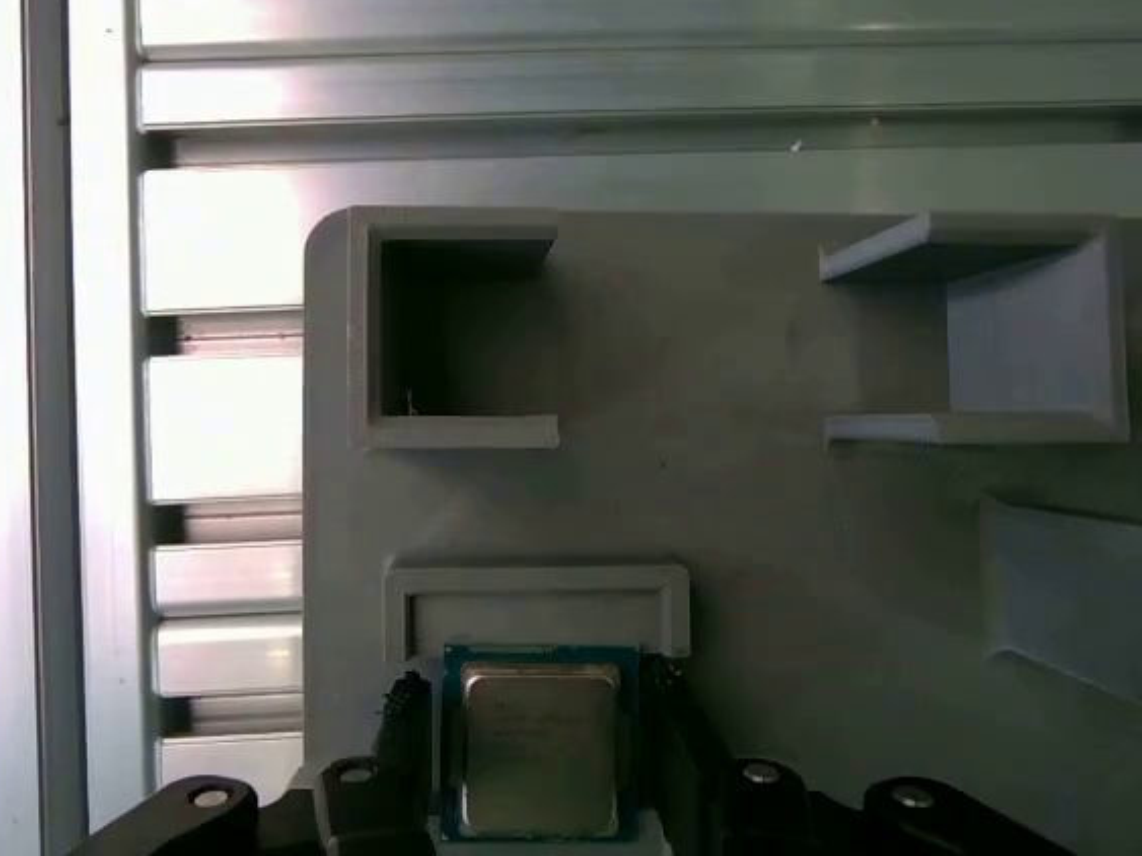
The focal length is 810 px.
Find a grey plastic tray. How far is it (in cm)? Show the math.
Location: (688, 349)
Opposite edges: (307, 525), (980, 534)
Size in pixels = sqrt((980 - 307)^2 + (534 - 525)^2) = 673 px
True size ≈ 14.1 cm
Distance = focal length * true size / size in pixels = 810 * 14.1 / 673 = 17.0 cm
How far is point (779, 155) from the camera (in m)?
0.175
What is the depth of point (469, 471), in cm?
16.4
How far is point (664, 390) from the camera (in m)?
0.166
